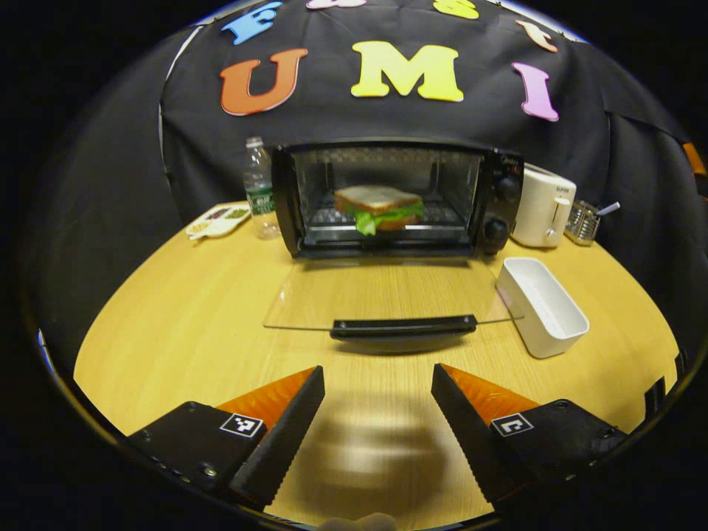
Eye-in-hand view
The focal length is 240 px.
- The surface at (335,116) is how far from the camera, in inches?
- 23.1 inches
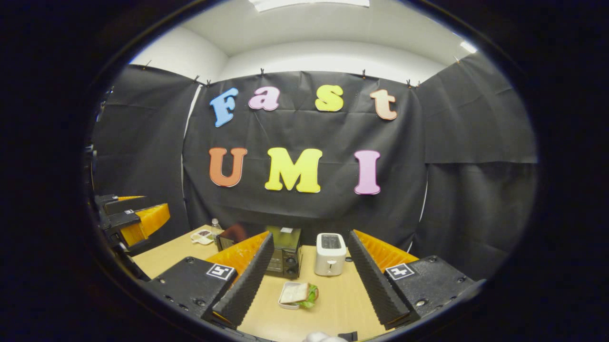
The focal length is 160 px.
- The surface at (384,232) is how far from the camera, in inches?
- 34.1 inches
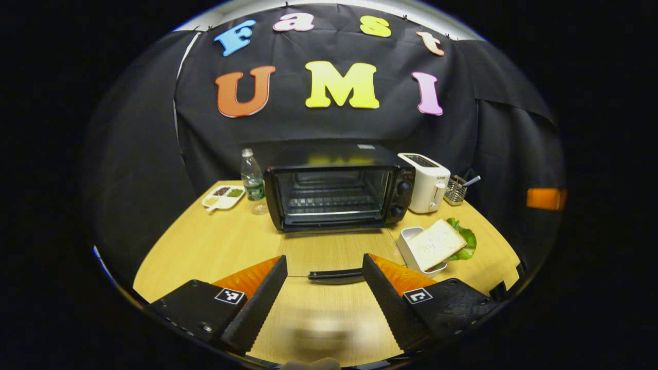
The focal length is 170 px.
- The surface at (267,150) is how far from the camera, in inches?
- 29.0 inches
